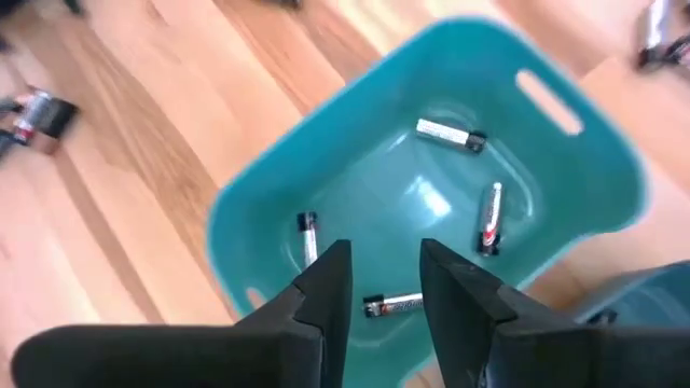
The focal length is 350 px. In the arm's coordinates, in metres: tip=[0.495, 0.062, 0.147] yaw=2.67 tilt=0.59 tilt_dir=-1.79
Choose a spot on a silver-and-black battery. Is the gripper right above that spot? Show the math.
Silver-and-black battery: at (382, 306)
Where the gripper would land: (395, 265)
Error right in the image ~ -0.009 m
Error up in the image ~ -0.027 m
Image right, in the arm's axes = (cos(yaw), sin(yaw)) = (cos(2.67), sin(2.67)) = (-0.891, 0.454)
Image up, in the arm's axes = (-sin(yaw), cos(yaw)) = (-0.454, -0.891)
Move = error right * image right + error up * image up = -0.009 * (-0.891, 0.454) + (-0.027) * (-0.454, -0.891) = (0.020, 0.020) m
New position = tip + move = (0.495, 0.062) + (0.020, 0.020) = (0.515, 0.082) m
Distance to move = sqrt(0.020**2 + 0.020**2) = 0.028 m
Lined up (within 0.02 m)? 0.028 >= 0.02, so no
